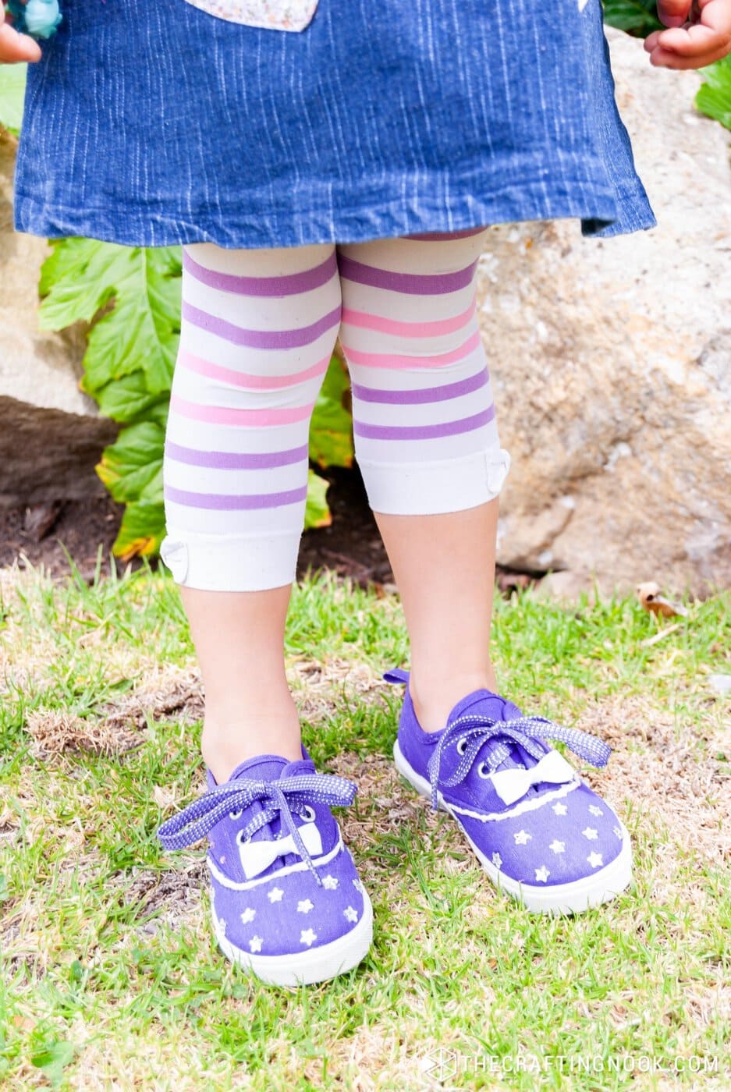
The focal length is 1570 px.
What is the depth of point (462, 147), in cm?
68.7
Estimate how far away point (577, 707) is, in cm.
101.7
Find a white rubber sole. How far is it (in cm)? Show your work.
Location: (526, 891)
Endpoints: (393, 760), (608, 900)
Apparent size = √((608 - 393)² + (900 - 760)²) = 257 px
Actual size ≈ 12.9 cm
Distance = focal length · actual size / apparent size = 1570 · 12.9 / 257 = 78.8 cm
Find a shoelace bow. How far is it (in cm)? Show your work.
Location: (271, 808)
Endpoints: (160, 827), (356, 788)
Apparent size = √((356 - 160)² + (827 - 788)²) = 200 px
Actual size ≈ 10.1 cm
Distance = focal length · actual size / apparent size = 1570 · 10.1 / 200 = 79.3 cm
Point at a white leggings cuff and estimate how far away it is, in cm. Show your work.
Location: (435, 483)
Endpoints: (367, 493), (507, 473)
Apparent size = √((507 - 367)² + (493 - 473)²) = 141 px
Actual size ≈ 7.5 cm
Distance = focal length · actual size / apparent size = 1570 · 7.5 / 141 = 83.5 cm
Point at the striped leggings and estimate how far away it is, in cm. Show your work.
Location: (280, 385)
Endpoints: (161, 546), (483, 238)
Apparent size = √((483 - 161)² + (546 - 238)²) = 446 px
Actual size ≈ 22.4 cm
Distance = focal length · actual size / apparent size = 1570 · 22.4 / 446 = 78.9 cm
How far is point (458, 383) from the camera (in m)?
0.83
